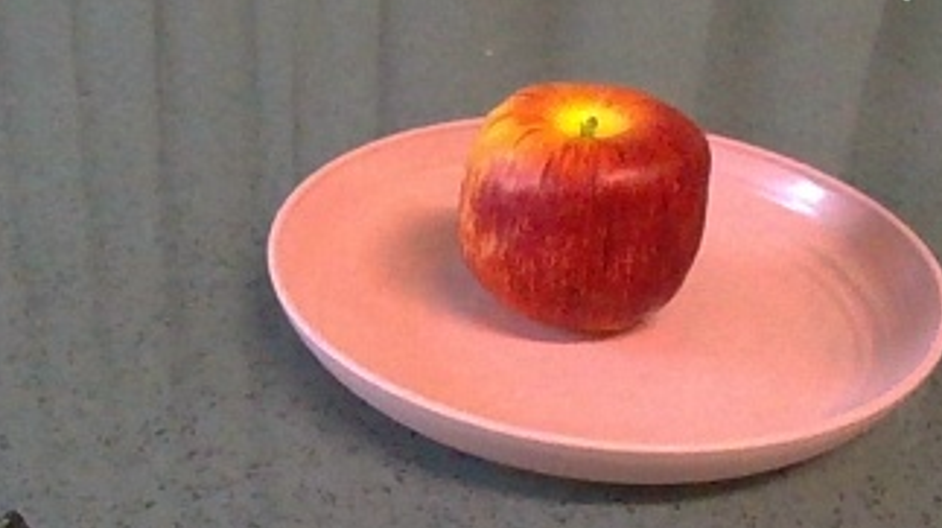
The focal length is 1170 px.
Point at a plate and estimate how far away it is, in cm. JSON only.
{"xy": [806, 325], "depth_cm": 34.9}
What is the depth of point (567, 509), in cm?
28.5
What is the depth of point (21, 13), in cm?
63.7
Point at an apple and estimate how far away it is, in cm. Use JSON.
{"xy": [587, 173], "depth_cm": 30.7}
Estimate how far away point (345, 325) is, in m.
0.34
